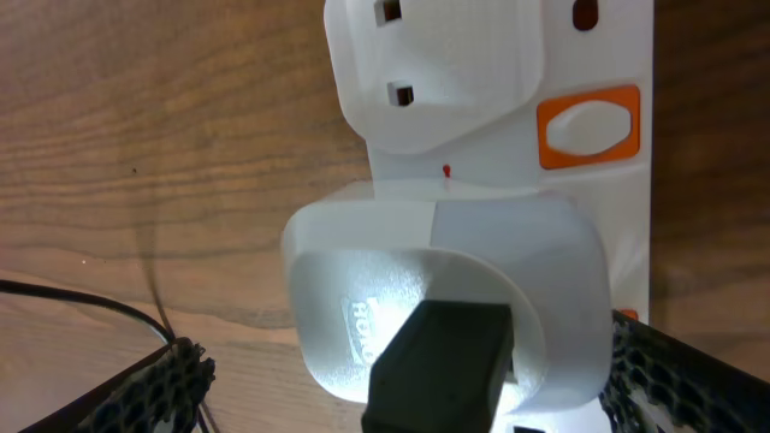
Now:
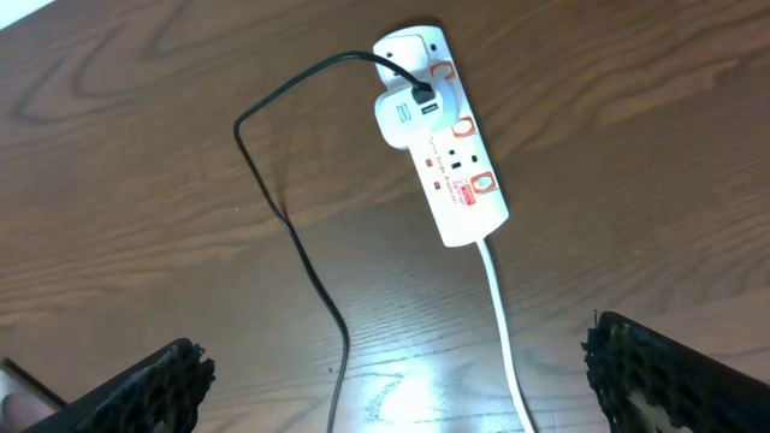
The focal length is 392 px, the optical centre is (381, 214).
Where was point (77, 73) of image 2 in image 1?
out of view
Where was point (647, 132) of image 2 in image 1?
out of view
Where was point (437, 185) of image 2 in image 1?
out of view
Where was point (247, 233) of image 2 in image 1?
[104, 306]
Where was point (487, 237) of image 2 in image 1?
out of view
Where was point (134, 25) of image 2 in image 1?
out of view
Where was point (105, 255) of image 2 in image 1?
out of view
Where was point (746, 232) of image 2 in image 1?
out of view
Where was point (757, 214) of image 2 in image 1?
out of view
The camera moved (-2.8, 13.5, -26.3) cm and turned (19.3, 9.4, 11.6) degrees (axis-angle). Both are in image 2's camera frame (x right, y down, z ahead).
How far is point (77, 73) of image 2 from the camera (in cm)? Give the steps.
In image 1: out of view, so can't triangulate
Estimated depth ≈ 45.6 cm
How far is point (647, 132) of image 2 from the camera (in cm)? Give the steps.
In image 1: out of view, so can't triangulate
Estimated depth ≈ 35.1 cm
